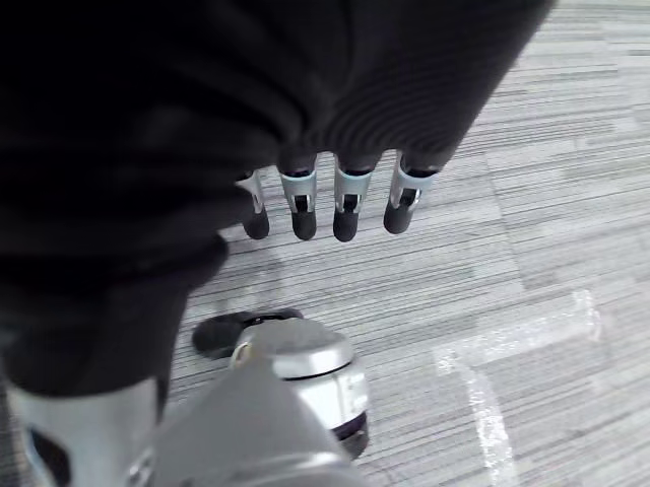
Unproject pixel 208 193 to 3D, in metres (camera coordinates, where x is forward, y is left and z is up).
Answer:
(0.065, 0.020, 0.013)

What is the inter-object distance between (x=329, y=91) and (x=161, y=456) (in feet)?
0.696

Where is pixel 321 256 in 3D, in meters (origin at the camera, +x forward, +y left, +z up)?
(0.571, -0.022, 0.004)

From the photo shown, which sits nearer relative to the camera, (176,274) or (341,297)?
(176,274)

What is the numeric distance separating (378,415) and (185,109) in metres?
0.586

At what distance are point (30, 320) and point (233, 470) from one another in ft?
0.484

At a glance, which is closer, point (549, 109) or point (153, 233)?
point (153, 233)

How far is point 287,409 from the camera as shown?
0.689 feet

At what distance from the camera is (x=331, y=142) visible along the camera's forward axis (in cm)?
7.8

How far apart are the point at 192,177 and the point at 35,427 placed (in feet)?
0.597

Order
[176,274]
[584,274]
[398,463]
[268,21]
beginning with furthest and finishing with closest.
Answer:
[584,274] > [398,463] > [176,274] > [268,21]

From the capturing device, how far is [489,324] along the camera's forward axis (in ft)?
2.015

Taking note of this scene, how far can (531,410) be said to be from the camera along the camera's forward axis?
598 millimetres

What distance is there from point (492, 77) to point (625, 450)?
90.1cm

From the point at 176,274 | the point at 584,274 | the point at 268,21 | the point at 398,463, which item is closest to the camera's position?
the point at 268,21

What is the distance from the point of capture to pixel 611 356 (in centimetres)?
64.7

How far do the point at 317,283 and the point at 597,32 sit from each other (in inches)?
38.56

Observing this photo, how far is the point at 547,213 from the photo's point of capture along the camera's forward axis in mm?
680

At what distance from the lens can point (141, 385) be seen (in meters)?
0.111

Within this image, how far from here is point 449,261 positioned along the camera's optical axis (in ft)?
2.029

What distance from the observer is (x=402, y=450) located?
54.0cm

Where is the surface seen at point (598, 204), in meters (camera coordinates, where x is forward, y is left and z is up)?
(0.707, -0.637, 0.119)

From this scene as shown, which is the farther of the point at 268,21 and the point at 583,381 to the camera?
the point at 583,381
